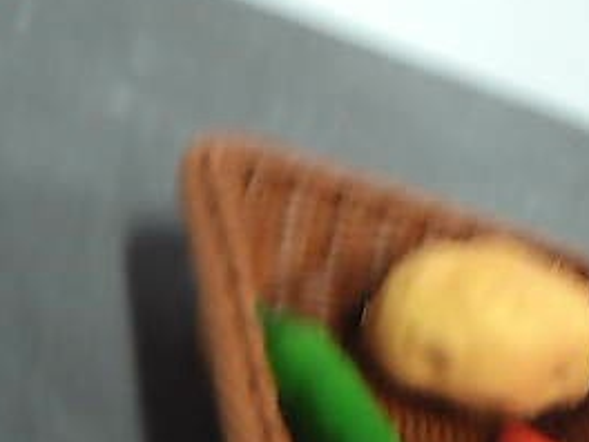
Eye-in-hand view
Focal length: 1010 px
the glossy green vegetable at column 351, row 438 distance to camera (inches) ... 11.3
camera depth of the rounded yellow-brown potato at column 485, row 329 (inches) ... 13.5
larger camera distance the spot at column 404, row 16 or the spot at column 163, row 295 ... spot at column 404, row 16
distance between the spot at column 204, row 255 and the spot at column 74, row 295 (inches) ... 3.2
the rounded yellow-brown potato at column 485, row 329 to the glossy green vegetable at column 351, row 438 straight line (inches) ... 3.0
